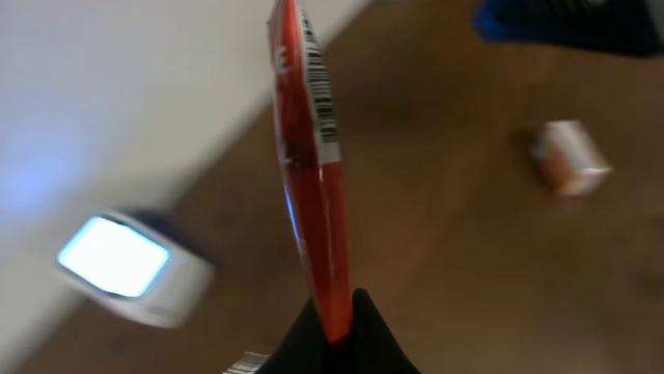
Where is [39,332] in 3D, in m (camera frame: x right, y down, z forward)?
(-0.383, 0.188, 0.434)

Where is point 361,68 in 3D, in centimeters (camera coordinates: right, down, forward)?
(4.6, -20.0, 56.2)

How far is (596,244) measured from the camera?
366mm

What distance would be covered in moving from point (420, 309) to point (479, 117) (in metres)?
0.277

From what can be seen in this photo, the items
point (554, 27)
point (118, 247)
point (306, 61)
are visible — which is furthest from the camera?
point (118, 247)

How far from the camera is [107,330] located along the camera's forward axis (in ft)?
1.369

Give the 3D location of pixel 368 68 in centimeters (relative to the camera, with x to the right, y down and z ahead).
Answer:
(5.7, -19.9, 55.9)

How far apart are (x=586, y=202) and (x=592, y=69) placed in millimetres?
220

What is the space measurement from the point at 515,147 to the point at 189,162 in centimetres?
46.6

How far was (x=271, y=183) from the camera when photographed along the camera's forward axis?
1.581ft

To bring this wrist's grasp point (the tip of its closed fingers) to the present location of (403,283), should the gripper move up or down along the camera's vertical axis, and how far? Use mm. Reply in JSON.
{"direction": "down", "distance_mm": 74}

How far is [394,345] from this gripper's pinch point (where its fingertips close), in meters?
0.034

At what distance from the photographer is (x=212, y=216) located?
47.3cm

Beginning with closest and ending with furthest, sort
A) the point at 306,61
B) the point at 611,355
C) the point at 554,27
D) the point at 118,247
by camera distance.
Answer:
the point at 306,61 < the point at 554,27 < the point at 611,355 < the point at 118,247

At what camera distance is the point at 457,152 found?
452 mm

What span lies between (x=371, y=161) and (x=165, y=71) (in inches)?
11.40

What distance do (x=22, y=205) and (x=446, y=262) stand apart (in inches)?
18.84

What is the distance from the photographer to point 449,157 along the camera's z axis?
45.1 cm

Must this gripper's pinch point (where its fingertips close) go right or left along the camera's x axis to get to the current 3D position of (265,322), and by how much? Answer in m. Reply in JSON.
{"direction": "left", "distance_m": 0.079}

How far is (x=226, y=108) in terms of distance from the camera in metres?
0.520

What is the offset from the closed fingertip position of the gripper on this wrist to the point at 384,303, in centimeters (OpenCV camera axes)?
(5.7, 9.6, 28.0)

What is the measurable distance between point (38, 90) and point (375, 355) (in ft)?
1.395

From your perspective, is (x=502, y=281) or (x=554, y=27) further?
(x=502, y=281)

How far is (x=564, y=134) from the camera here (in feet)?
1.236

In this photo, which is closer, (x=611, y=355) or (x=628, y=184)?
(x=611, y=355)

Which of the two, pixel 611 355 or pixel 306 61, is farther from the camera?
pixel 611 355

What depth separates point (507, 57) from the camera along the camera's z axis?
518 mm
